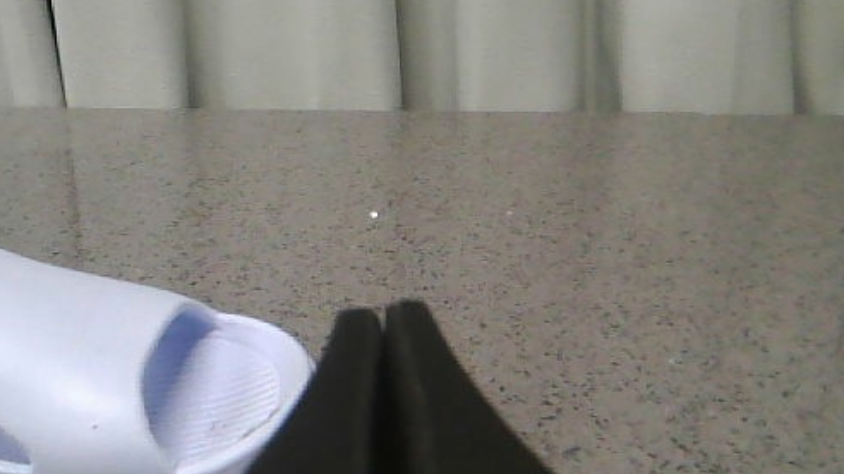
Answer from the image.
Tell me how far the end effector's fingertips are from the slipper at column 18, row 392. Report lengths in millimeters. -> 155 mm
